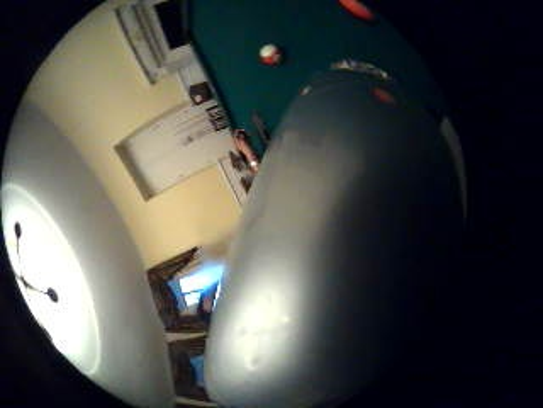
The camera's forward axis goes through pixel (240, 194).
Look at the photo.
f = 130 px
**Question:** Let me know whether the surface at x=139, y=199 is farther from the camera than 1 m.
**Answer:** yes

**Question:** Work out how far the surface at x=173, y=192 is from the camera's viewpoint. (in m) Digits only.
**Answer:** 2.77

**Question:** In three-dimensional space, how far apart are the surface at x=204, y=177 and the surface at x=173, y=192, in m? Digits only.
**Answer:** 0.79

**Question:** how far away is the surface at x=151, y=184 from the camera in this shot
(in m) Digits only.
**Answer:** 2.82

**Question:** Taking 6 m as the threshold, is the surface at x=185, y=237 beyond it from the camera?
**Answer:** no

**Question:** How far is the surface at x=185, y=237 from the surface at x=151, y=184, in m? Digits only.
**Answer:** 1.53

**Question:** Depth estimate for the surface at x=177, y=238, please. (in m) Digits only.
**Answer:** 2.74

